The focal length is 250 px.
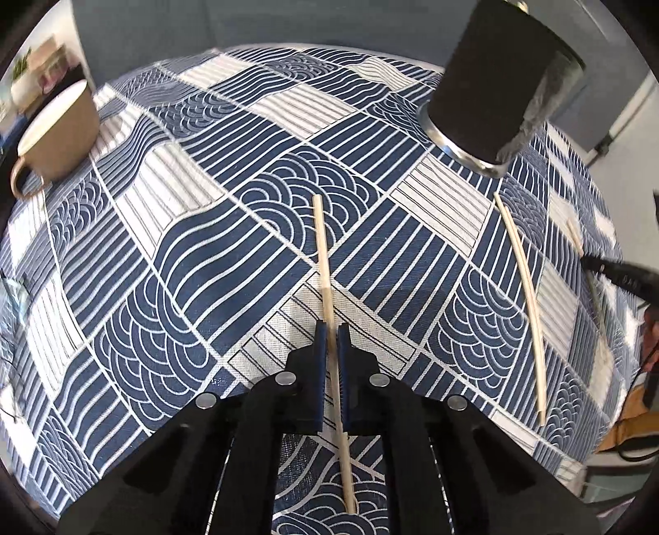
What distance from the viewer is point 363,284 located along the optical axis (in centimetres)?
14.3

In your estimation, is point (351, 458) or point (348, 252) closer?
point (351, 458)

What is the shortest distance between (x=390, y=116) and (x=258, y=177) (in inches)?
5.73

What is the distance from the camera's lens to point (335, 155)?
177 millimetres

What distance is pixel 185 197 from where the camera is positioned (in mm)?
145

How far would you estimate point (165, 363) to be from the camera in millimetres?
109

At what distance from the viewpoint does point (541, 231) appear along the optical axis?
0.190 m

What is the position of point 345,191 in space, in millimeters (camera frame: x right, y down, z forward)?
(11, -52, 165)

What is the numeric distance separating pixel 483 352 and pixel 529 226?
5.73 inches

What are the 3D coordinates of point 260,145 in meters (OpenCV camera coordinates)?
(-0.052, -0.093, 0.171)

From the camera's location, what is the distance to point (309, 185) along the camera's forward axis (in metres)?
0.163

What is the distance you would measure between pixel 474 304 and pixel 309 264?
0.367 feet

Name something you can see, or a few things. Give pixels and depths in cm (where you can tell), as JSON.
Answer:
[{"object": "tan mug", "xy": [58, 136]}, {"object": "counter", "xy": [173, 231], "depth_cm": 13.6}]

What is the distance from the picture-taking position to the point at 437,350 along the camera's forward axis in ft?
0.441

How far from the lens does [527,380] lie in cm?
13.4

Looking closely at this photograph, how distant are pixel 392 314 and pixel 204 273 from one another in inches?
4.29

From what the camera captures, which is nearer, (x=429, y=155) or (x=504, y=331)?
(x=504, y=331)

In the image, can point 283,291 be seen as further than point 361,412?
Yes
